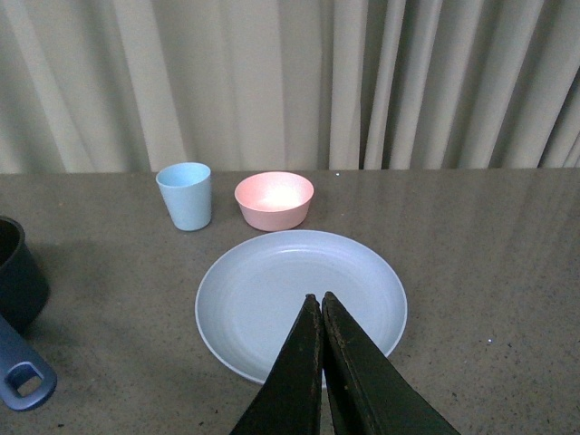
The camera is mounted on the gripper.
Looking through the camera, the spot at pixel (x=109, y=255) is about 50 centimeters away.
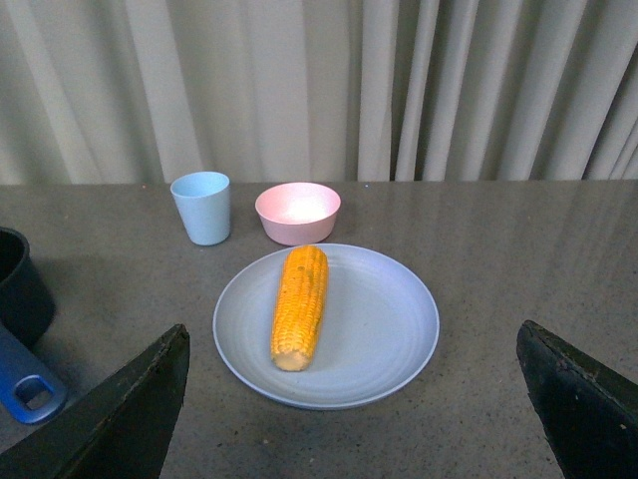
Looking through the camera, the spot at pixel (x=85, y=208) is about 64 centimeters away.
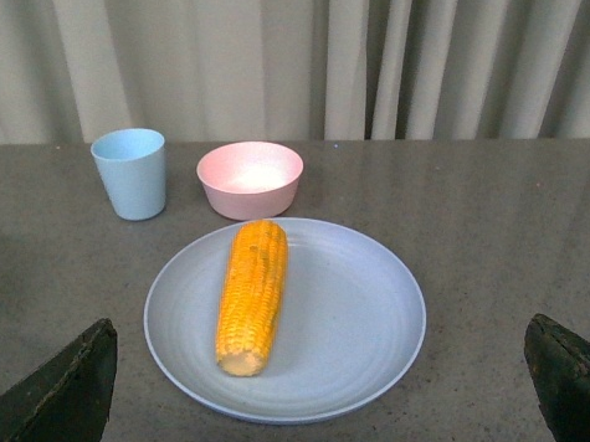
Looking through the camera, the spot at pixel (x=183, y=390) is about 33 centimeters away.
